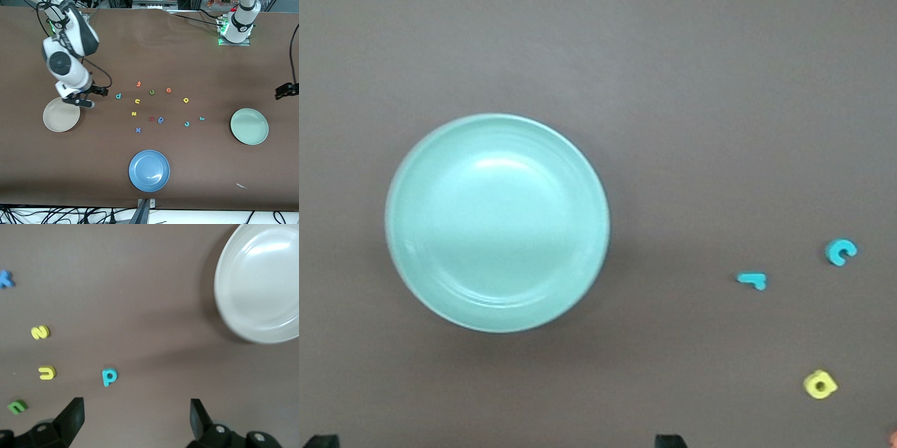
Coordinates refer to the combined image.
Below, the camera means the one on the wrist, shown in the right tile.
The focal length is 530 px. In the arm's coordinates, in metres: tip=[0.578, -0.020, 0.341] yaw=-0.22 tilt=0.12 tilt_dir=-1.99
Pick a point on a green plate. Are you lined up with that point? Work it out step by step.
Green plate: pixel (498, 222)
Spot straight below the gripper: (529, 238)
Offset right in the picture: about -0.029 m
Offset up in the picture: about 0.016 m
Picture right, in the arm's axes = (cos(yaw), sin(yaw)) = (cos(-0.22), sin(-0.22)) = (0.976, -0.218)
Picture up, in the arm's axes = (-sin(yaw), cos(yaw)) = (0.218, 0.976)
Move = offset right * picture right + offset up * picture up = -0.029 * (0.976, -0.218) + 0.016 * (0.218, 0.976) = (-0.025, 0.022) m
New position = tip + move = (0.578, -0.020) + (-0.025, 0.022) = (0.553, 0.002) m
Distance to move = sqrt((-0.025)^2 + 0.022^2) = 0.033 m
Lined up (within 0.02 m)? 0.033 >= 0.02, so no
